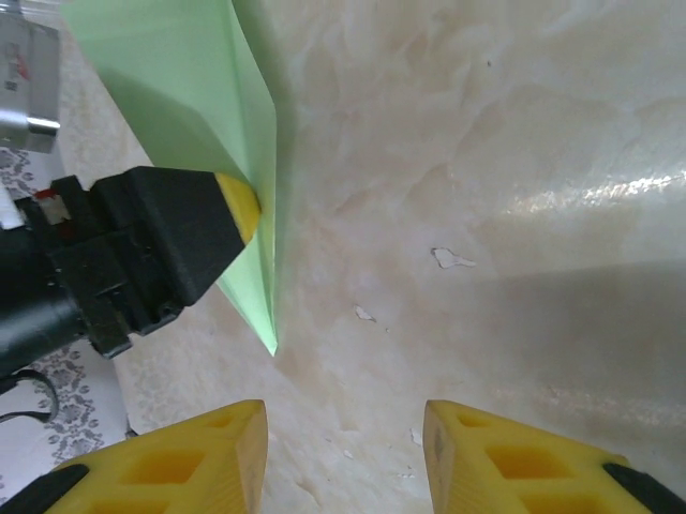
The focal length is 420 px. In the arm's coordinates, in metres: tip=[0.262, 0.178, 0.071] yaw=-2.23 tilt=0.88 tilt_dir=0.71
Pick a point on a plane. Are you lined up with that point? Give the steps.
Plane: pixel (205, 96)
Spot straight below the gripper: (497, 335)
Offset right in the image ≈ -0.151 m
Offset up in the image ≈ 0.078 m
Image right, in the arm's axes = (cos(yaw), sin(yaw)) = (cos(-2.23), sin(-2.23)) = (-0.612, -0.790)
Image up, in the arm's axes = (-sin(yaw), cos(yaw)) = (0.790, -0.612)
Move = offset right × image right + offset up × image up = -0.151 × (-0.612, -0.790) + 0.078 × (0.790, -0.612) = (0.154, 0.072) m
Target = tip + move = (0.262, 0.178) + (0.154, 0.072) = (0.416, 0.250) m
Distance to move = √(0.154² + 0.072²) = 0.170 m
Lined up (within 0.02 m)? 0.170 ≥ 0.02, so no
